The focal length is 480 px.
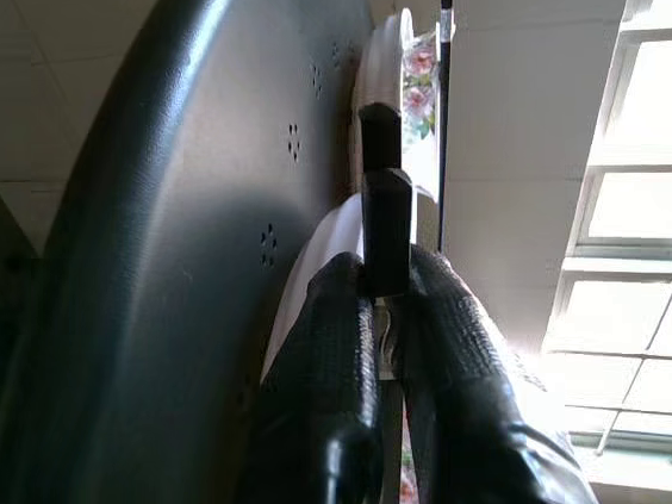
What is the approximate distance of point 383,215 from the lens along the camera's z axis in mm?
79

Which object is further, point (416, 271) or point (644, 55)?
point (644, 55)

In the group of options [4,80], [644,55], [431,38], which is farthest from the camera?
[4,80]

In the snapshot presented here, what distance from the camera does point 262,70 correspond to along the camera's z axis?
169mm

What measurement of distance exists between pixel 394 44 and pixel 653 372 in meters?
0.995

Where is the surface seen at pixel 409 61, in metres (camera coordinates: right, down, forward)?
(0.050, -0.131, 0.326)

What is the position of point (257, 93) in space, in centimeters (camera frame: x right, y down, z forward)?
(-2.7, -5.5, 16.6)

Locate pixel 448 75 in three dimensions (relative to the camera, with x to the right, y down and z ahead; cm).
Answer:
(7.4, -11.7, 31.4)

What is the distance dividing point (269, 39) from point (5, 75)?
2.540 feet

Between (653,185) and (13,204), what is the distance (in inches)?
42.52

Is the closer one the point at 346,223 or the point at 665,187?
the point at 346,223

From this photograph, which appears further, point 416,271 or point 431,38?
point 431,38

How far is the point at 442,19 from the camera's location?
0.284 meters

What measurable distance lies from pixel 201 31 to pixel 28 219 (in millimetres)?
915

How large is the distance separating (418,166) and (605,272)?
0.657 metres

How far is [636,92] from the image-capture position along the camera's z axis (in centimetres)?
64.9

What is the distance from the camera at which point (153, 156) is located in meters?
0.108

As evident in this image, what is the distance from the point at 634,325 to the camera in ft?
2.991

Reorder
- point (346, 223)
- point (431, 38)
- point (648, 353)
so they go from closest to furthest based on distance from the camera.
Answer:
point (346, 223) < point (431, 38) < point (648, 353)

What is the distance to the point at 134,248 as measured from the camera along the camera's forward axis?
102 millimetres

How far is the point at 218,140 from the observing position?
0.135 meters

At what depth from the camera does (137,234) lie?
0.103m

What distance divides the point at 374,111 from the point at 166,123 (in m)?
0.051
